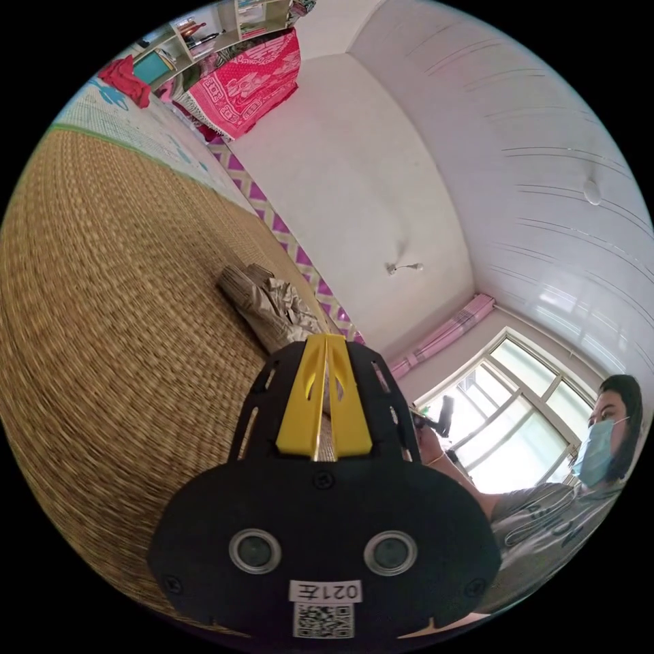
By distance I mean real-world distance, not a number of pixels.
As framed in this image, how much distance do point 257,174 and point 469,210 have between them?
2932mm

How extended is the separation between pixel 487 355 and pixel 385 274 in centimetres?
221.7

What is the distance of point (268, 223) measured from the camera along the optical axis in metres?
1.950

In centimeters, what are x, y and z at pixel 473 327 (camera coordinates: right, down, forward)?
(260.6, -11.1, 291.3)

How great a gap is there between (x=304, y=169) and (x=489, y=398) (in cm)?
403.4

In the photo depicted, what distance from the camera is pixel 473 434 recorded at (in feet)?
6.638

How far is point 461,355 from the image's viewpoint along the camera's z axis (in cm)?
278.8

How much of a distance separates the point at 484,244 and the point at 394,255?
156.7 centimetres

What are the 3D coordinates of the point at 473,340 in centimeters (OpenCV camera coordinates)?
(248.8, 11.8, 279.8)

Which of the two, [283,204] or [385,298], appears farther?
[385,298]

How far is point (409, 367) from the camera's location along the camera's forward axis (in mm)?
3132

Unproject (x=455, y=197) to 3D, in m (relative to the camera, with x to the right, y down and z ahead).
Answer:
(1.890, -2.046, 2.090)

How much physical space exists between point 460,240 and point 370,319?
210.1cm

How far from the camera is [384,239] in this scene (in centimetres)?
237.8

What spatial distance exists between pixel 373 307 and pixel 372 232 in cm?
109.9

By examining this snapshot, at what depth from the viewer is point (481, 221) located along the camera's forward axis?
1.995 m

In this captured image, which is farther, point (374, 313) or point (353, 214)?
point (374, 313)

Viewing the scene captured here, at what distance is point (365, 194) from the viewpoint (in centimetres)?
200.9

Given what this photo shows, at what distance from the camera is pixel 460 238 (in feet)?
8.383

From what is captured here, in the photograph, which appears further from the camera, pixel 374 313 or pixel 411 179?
pixel 374 313

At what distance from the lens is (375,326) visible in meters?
3.067
